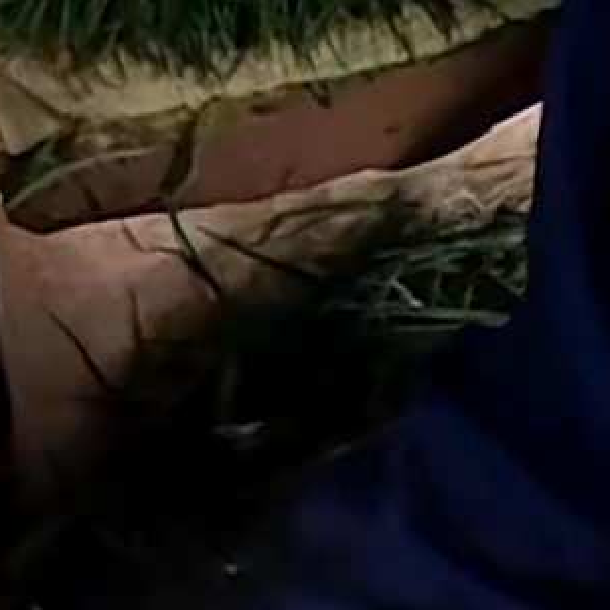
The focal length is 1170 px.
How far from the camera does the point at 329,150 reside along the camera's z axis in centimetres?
138.2

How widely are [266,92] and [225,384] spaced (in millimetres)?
565

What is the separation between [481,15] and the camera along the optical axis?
1.56 metres

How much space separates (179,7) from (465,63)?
1.319 feet

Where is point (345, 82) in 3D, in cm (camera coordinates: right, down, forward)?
(5.2, -28.1, 148.7)

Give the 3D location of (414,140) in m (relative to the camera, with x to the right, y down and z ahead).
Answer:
(0.127, -0.190, 1.358)

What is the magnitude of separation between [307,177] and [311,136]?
78 millimetres

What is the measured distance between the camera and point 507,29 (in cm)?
149.2

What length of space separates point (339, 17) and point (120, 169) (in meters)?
0.36

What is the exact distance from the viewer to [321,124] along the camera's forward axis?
1425mm

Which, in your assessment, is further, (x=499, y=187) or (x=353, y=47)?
(x=353, y=47)

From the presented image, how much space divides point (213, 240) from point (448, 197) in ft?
0.83

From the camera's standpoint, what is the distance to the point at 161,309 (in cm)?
119.5

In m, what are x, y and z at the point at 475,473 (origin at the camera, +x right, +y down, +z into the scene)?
(0.059, 0.058, 0.400)

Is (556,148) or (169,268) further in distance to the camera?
(169,268)

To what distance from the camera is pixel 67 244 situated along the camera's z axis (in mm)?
1220

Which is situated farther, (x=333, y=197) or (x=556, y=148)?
(x=333, y=197)

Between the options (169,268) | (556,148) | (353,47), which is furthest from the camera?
(353,47)

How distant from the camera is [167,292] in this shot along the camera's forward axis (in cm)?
120.9

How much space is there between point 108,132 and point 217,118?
13.3 cm

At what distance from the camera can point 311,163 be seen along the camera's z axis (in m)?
1.37

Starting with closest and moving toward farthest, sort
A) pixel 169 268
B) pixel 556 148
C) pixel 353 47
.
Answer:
pixel 556 148 → pixel 169 268 → pixel 353 47

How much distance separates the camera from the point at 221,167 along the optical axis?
1.38m
